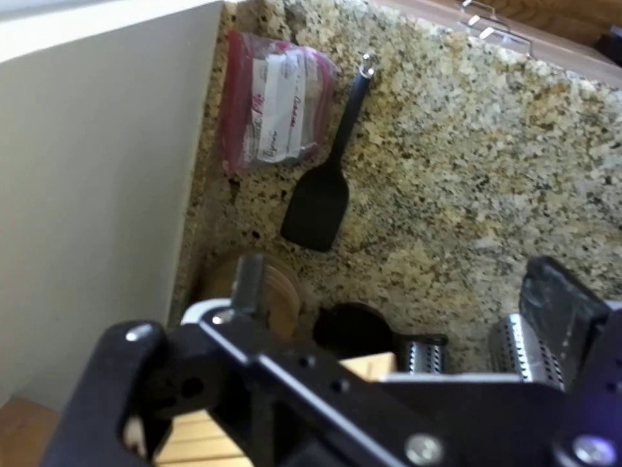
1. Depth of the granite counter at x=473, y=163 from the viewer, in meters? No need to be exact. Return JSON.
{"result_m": 0.74}
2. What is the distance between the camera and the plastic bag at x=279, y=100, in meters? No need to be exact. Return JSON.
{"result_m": 0.68}
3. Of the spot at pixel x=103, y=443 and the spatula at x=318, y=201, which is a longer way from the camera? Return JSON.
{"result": "spatula at x=318, y=201"}
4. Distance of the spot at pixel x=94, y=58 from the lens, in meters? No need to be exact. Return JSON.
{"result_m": 0.39}
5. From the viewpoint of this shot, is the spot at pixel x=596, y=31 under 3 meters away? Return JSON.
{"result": true}
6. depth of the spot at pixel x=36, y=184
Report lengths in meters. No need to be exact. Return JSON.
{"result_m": 0.38}
